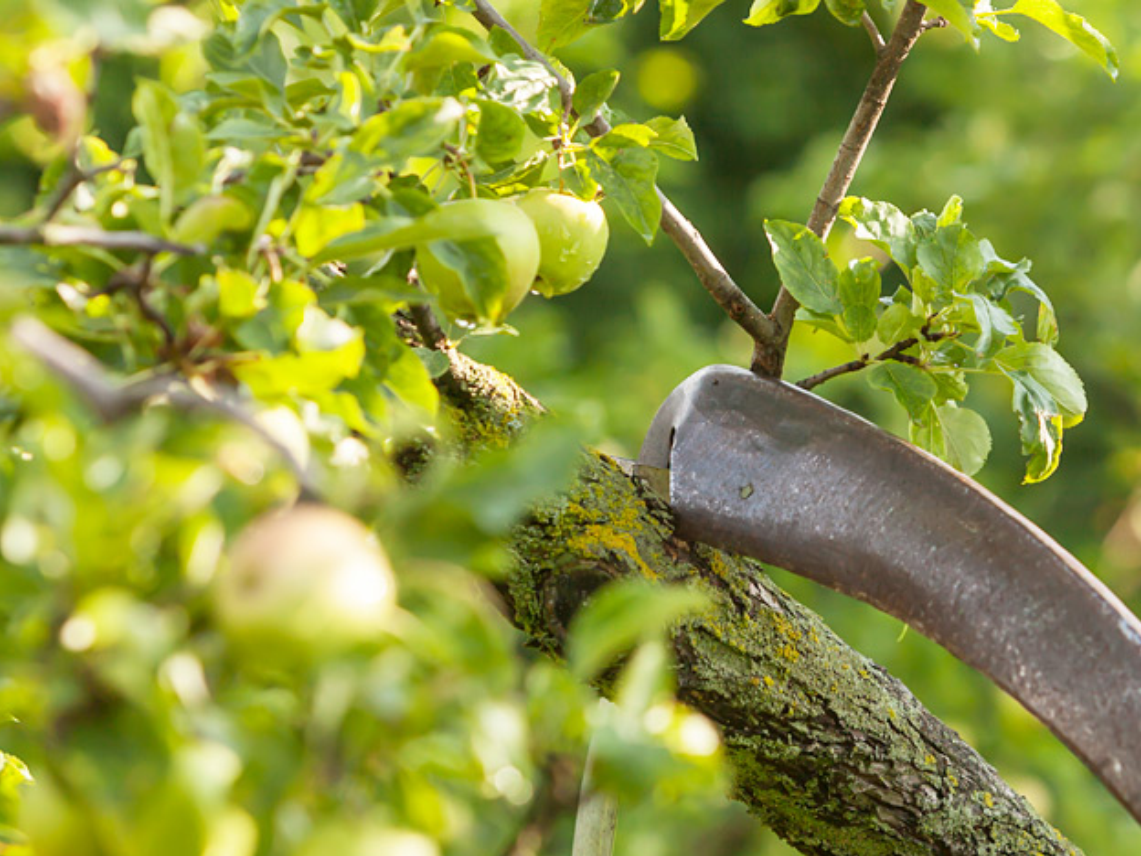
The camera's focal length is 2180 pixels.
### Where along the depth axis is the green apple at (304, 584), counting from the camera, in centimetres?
The green apple at (304, 584) lies at roughly 67.1 cm from the camera.

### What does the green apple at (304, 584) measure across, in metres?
The green apple at (304, 584) has a width of 0.056 m.

